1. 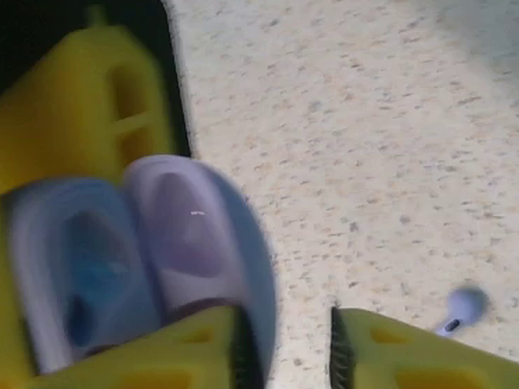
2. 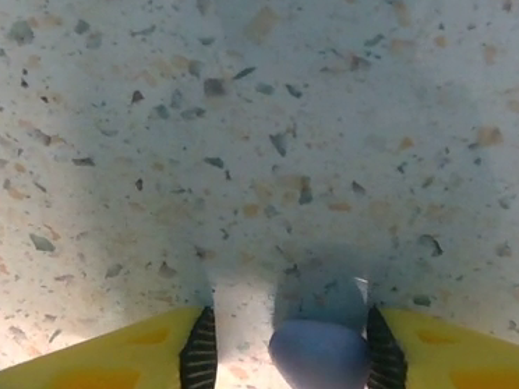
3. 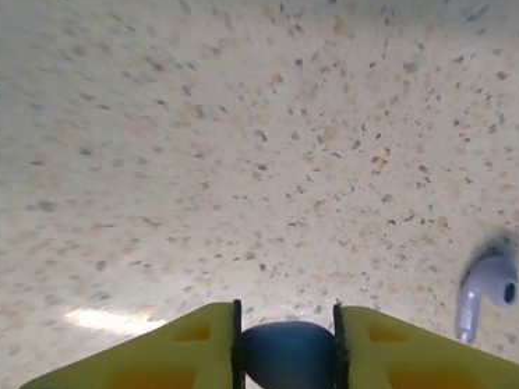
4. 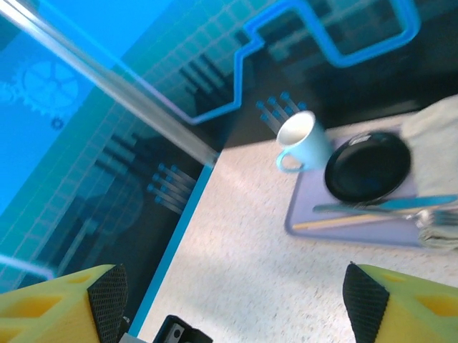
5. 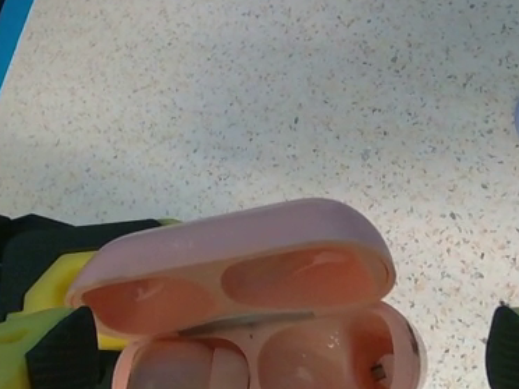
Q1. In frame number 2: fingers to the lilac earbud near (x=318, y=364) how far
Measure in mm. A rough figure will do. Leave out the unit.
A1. 10

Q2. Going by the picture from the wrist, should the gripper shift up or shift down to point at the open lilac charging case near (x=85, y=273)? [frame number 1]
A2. up

